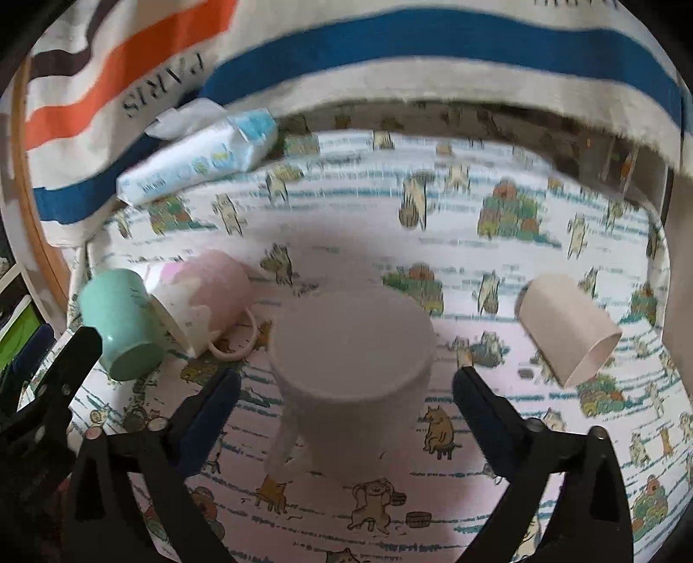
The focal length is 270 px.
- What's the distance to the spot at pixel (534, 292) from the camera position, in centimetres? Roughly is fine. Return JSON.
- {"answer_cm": 22}
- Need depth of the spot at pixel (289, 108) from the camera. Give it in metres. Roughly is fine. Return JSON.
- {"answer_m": 0.27}
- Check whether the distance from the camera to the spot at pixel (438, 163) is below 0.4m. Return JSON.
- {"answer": true}
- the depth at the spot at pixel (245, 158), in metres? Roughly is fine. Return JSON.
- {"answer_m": 0.23}
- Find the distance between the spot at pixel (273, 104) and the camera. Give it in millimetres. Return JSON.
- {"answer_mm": 264}
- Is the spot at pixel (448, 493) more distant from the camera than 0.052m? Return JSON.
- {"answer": true}
